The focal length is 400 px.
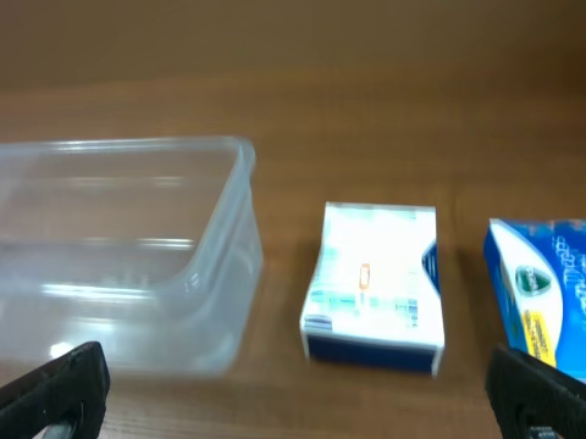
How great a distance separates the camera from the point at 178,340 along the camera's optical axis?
0.747 ft

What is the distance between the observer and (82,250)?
357mm

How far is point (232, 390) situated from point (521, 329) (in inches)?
6.78

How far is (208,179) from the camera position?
290mm

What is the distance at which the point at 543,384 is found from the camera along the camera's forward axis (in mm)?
73

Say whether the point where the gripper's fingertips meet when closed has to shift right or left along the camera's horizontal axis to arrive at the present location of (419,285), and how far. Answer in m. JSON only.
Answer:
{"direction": "right", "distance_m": 0.071}

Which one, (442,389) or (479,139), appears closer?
(442,389)

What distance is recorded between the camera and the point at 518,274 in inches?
9.21

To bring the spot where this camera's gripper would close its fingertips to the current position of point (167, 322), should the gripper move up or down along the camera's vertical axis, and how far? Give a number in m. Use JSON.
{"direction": "down", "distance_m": 0.020}

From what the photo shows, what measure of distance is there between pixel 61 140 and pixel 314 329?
1.539 feet

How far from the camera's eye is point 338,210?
0.283 meters

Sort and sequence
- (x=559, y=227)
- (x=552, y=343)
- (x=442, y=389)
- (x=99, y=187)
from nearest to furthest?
(x=552, y=343)
(x=442, y=389)
(x=559, y=227)
(x=99, y=187)

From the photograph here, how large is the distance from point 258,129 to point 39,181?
0.787 feet

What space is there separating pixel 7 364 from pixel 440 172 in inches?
14.91

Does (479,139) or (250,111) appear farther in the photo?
(250,111)

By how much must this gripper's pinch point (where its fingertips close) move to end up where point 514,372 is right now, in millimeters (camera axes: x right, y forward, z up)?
(44, -12, 2)

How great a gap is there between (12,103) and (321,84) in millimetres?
504

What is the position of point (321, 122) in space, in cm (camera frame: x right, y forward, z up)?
(3.4, 46.7, 11.5)

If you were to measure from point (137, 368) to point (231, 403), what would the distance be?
72 millimetres

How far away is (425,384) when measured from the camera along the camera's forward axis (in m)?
0.229

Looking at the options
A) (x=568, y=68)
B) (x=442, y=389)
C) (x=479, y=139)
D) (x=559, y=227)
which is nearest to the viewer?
(x=442, y=389)

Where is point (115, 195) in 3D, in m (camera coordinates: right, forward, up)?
(-0.138, 0.312, 0.019)

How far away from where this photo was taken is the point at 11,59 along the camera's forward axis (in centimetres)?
64.7

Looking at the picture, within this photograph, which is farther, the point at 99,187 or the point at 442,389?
the point at 99,187

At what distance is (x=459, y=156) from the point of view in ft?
1.253

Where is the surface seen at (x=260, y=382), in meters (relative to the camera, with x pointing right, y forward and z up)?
(-0.020, 0.246, -0.101)

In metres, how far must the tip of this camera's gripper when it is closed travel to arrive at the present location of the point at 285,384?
0.162
